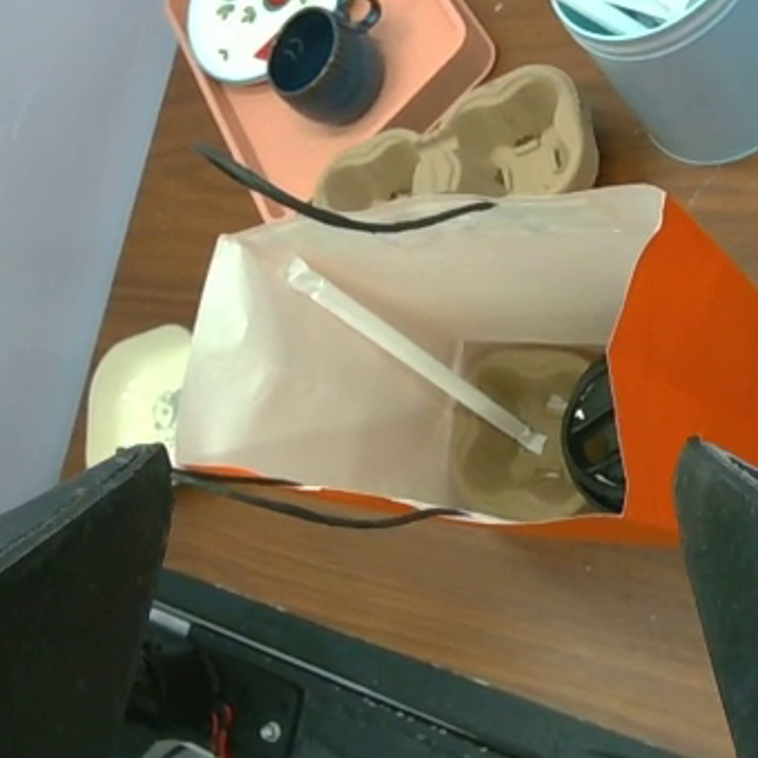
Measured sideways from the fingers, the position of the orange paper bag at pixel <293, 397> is 6.6 centimeters left.
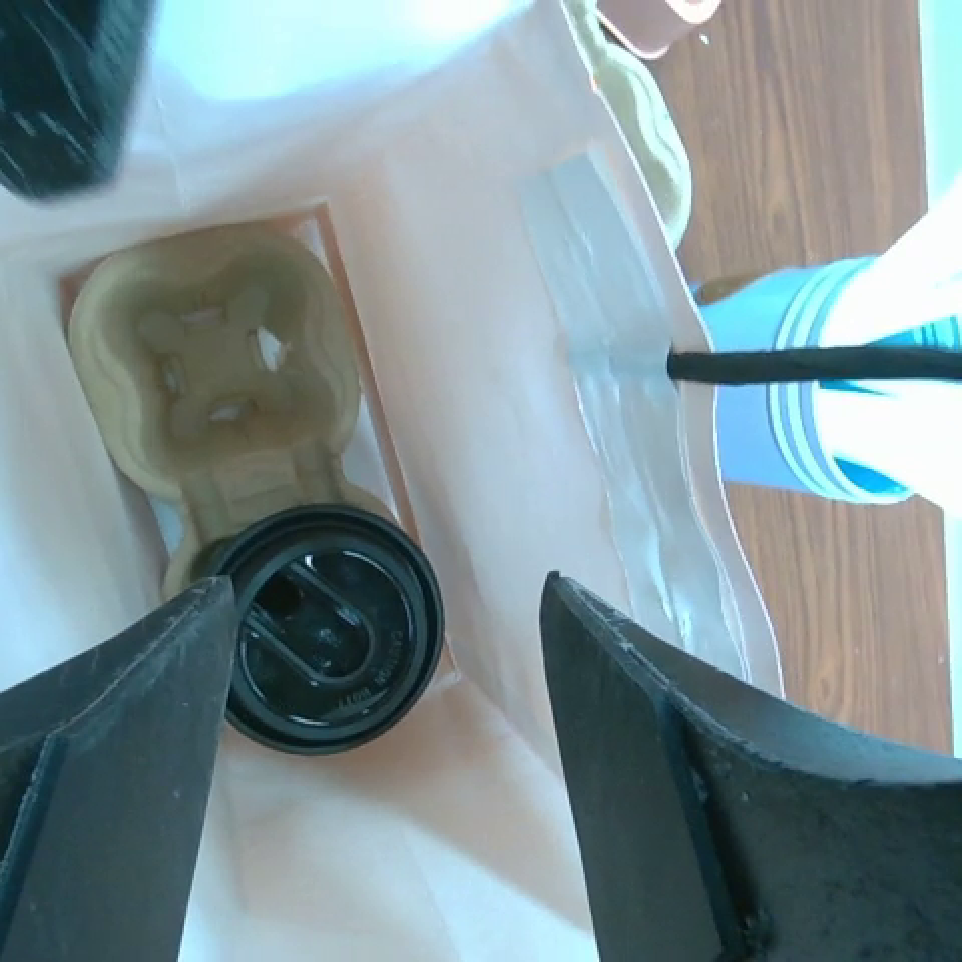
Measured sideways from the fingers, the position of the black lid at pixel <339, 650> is 1.8 centimeters left.
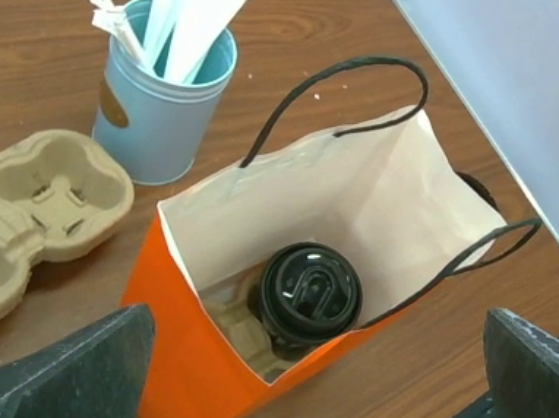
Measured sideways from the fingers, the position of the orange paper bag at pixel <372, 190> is 3.0 centimeters right.
